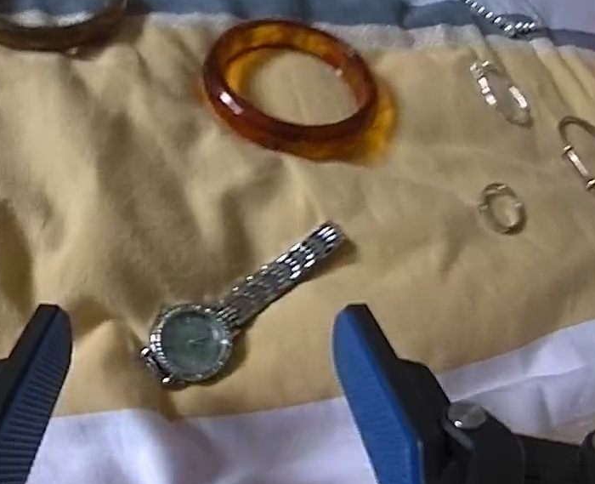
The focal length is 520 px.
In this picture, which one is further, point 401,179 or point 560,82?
point 560,82

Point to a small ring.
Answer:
(501,206)

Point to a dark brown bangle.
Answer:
(46, 0)

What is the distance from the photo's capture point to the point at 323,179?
189 mm

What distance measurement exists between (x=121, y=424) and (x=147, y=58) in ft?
0.466

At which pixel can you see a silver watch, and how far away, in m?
[241, 305], 0.161 m

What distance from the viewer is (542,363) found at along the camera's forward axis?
0.183 meters

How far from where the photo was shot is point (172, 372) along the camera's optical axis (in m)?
0.145

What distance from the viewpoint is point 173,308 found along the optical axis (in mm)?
153

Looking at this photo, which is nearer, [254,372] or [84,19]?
[254,372]

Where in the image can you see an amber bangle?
[296,88]

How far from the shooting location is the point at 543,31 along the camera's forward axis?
0.318 meters

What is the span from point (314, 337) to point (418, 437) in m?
0.083

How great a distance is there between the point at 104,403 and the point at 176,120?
4.05 inches

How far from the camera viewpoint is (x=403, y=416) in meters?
0.083

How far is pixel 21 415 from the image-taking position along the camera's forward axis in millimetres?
78

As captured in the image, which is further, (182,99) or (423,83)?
(423,83)

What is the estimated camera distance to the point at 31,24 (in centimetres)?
18.9

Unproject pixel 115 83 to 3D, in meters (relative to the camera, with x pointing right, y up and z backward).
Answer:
(-0.068, 0.059, -0.181)

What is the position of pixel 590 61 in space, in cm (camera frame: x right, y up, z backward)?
(21.9, 12.0, -32.2)

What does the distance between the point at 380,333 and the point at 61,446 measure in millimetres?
89
